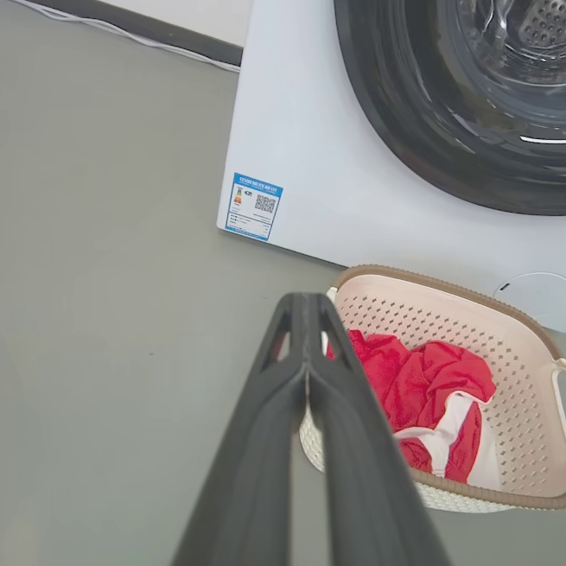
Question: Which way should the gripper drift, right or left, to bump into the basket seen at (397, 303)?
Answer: right

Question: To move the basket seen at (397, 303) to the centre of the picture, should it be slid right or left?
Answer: left

